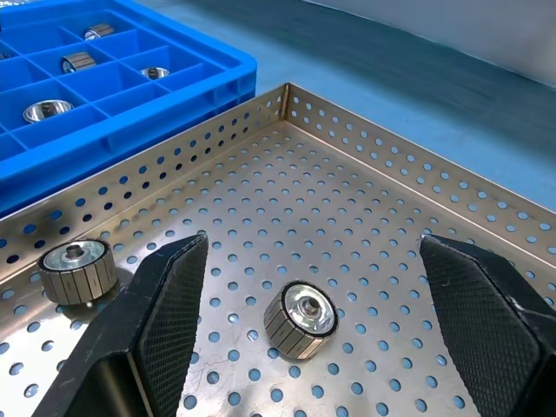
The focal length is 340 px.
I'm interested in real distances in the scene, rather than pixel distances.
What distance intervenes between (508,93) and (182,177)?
0.42 meters

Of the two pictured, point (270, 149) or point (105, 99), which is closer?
point (105, 99)

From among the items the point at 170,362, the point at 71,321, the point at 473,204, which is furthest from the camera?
the point at 473,204

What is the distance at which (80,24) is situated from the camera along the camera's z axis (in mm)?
360

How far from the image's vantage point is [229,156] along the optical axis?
0.960ft

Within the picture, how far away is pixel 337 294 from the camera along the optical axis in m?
0.21

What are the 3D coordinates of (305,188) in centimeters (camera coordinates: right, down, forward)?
(2.7, -1.5, 27.7)

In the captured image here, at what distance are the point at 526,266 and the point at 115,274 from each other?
28.2cm

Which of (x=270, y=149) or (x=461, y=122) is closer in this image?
(x=270, y=149)

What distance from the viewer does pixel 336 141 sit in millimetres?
314

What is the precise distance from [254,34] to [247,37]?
0.02m

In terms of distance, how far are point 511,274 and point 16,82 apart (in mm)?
379

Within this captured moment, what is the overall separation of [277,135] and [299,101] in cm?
3.8

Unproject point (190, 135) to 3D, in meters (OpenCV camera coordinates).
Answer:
(-0.060, -0.053, 0.250)

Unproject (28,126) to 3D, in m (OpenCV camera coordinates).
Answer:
(-0.161, -0.053, 0.223)

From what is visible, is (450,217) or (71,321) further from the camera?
(450,217)

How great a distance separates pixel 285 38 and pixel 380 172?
280 mm

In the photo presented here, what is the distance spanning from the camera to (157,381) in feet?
0.21

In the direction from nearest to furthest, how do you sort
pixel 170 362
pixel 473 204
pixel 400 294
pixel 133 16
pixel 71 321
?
pixel 170 362 < pixel 71 321 < pixel 400 294 < pixel 473 204 < pixel 133 16

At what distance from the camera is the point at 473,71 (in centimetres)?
45.9

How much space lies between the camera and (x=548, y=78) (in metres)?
0.45

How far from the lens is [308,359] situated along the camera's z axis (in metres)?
0.19

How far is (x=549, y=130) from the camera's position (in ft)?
1.22
